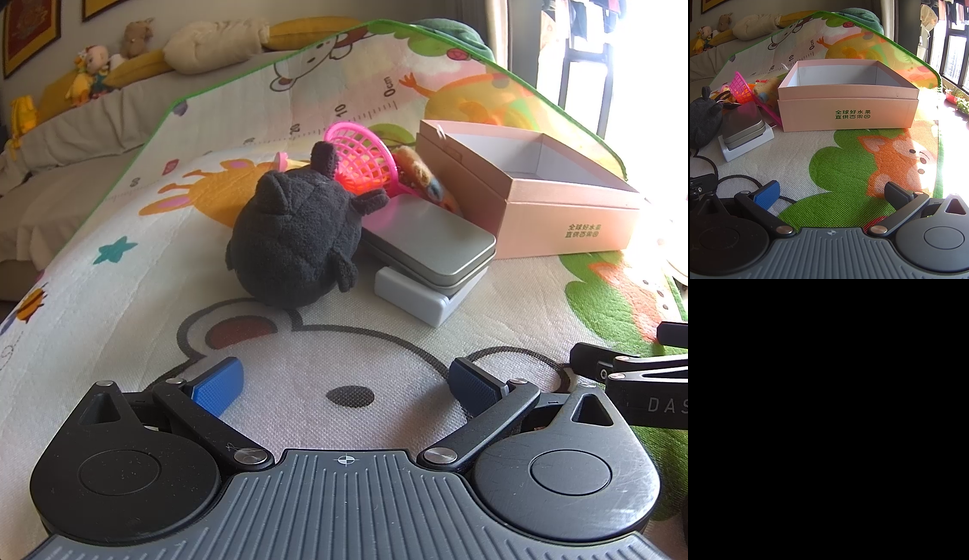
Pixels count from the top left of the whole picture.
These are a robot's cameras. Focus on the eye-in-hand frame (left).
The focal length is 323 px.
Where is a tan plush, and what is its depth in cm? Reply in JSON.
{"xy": [420, 171], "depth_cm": 22.9}
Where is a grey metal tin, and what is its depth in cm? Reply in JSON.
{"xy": [431, 241], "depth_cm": 19.2}
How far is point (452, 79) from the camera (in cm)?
46.0
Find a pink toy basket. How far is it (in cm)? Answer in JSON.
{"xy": [365, 160], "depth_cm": 23.9}
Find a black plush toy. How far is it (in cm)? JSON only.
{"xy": [298, 241], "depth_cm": 15.6}
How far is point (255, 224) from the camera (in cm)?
15.5
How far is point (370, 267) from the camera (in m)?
0.225
